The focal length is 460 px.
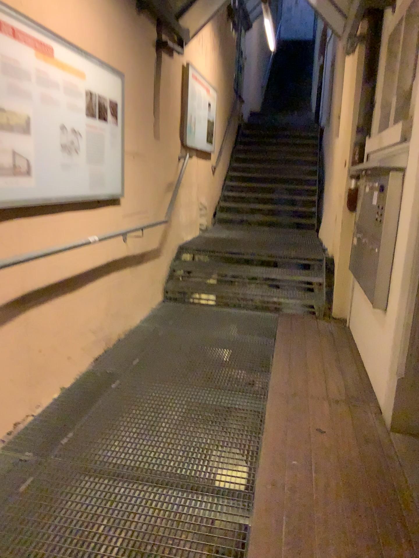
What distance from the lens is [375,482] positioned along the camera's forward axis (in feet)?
6.77

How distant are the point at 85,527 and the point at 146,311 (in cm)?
262

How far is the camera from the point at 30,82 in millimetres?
2273

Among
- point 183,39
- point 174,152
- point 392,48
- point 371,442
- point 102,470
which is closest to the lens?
point 102,470

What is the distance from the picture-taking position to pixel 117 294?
3650 millimetres

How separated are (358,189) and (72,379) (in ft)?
9.23

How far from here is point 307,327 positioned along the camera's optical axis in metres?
4.20

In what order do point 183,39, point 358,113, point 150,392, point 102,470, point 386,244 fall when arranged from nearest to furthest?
point 102,470
point 386,244
point 150,392
point 358,113
point 183,39

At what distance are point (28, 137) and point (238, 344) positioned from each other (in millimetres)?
2183

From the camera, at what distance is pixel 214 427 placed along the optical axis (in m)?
2.46

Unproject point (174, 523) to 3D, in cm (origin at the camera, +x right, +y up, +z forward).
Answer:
(-13, -96, 177)

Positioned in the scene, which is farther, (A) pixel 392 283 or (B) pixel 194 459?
(A) pixel 392 283

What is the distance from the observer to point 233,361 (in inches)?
131

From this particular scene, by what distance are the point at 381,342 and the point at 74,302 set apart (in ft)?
6.19

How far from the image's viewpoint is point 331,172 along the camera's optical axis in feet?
14.2

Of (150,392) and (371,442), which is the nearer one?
(371,442)

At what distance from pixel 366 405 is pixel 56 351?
1.86m

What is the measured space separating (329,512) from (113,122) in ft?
9.21

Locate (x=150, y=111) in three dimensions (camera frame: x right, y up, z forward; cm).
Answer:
(-54, 149, 426)

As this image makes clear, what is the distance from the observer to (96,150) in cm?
308

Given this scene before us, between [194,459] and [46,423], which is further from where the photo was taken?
[46,423]

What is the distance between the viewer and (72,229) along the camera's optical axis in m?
2.82

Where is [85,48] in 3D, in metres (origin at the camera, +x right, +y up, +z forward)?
(-0.77, 1.40, 2.87)
